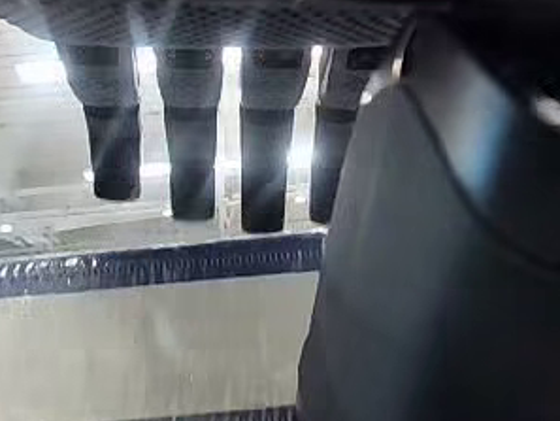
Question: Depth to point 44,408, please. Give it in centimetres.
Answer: about 10.6 centimetres

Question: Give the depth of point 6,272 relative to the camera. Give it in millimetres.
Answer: about 110 millimetres

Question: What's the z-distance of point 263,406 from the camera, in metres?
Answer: about 0.106 metres

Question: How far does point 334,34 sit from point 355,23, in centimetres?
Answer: about 0.4 centimetres

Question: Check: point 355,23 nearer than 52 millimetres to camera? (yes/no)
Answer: no

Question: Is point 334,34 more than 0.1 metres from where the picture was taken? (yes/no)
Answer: no

